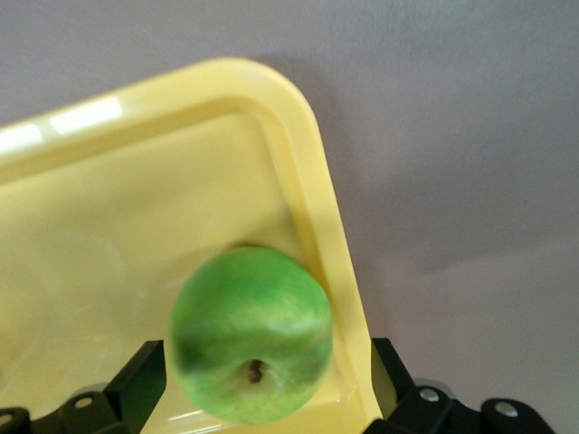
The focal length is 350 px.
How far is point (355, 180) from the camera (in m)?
0.19
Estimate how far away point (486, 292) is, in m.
0.23
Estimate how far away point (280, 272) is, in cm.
16.2
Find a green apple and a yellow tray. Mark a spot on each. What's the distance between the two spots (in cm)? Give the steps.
Green apple: at (251, 334), depth ≈ 14.2 cm
Yellow tray: at (136, 227), depth ≈ 19.2 cm
Gap in the image plane ≈ 8.1 cm
Depth gap = 19.2 − 14.2 = 5.0 cm
Distance = √(gap in the image plane² + depth gap²) = √(8.1² + 5.0²) = 9.5 cm
